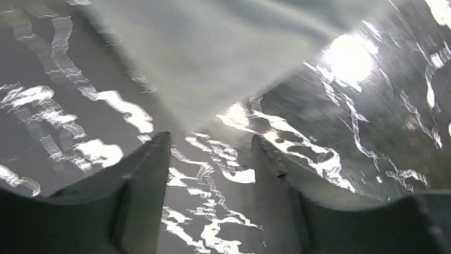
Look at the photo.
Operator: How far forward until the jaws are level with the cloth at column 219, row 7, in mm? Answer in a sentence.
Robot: The cloth lies ahead of the gripper tips, along the gripper axis, by 125 mm.
